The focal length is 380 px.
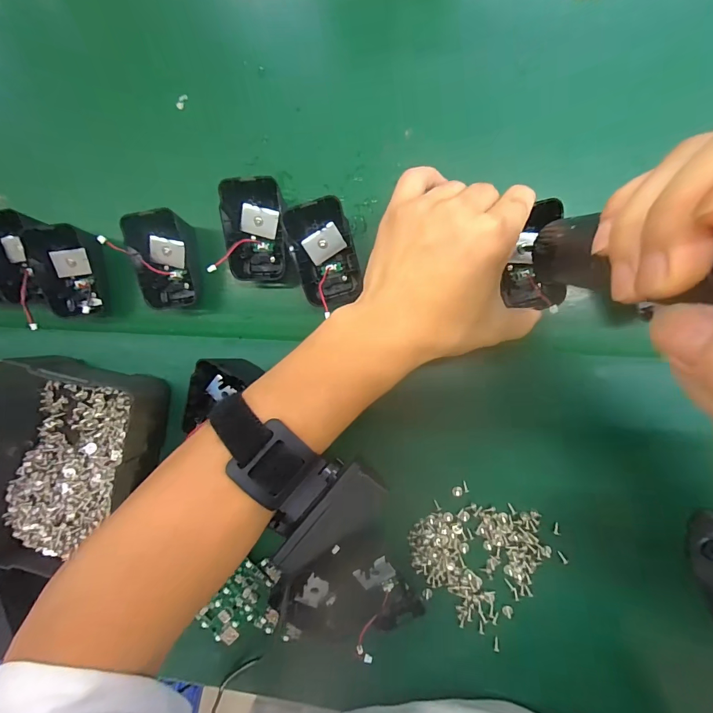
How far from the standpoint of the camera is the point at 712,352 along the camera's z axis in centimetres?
10.0

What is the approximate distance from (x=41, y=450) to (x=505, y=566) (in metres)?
0.376

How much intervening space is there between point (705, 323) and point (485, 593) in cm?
26.0

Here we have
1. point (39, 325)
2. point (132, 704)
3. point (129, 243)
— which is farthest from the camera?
point (39, 325)

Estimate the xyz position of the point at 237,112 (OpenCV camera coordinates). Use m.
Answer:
(-0.291, -0.598, 0.940)

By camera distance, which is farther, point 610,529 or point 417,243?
point 610,529

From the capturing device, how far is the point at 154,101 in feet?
2.728

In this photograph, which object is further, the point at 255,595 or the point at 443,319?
the point at 255,595

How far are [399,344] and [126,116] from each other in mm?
914

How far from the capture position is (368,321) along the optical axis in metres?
0.209

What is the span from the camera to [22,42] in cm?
62.9

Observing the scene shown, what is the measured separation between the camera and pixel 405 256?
0.210 meters

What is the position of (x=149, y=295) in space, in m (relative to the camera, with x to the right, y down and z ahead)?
(-0.159, -0.047, 0.293)

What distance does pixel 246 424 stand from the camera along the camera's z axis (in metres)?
0.192

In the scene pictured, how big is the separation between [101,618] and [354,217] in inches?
10.85

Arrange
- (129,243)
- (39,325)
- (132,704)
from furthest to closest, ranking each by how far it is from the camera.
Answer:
(39,325), (129,243), (132,704)

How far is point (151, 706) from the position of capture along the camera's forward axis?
0.169 meters

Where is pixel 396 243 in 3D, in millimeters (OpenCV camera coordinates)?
(22, -63, 214)

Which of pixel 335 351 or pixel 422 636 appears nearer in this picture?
pixel 335 351

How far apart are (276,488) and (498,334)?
152 mm

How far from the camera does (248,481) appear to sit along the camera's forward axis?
0.181 metres

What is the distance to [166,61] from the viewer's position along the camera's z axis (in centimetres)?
83.7

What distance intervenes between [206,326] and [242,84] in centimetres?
89.2
